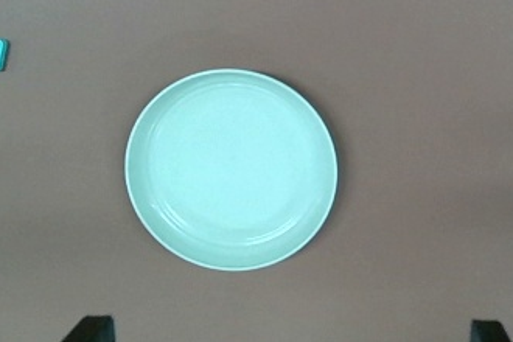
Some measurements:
Planning a pinch grasp: is the blue plate seen at (232, 162) narrower than the 100 millimetres finger gap? Return JSON. Answer: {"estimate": false}
How far into the scene is the blue plate seen at (232, 162), counting from the camera, in mm? Roughly is fine. Return JSON. Answer: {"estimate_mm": 583}
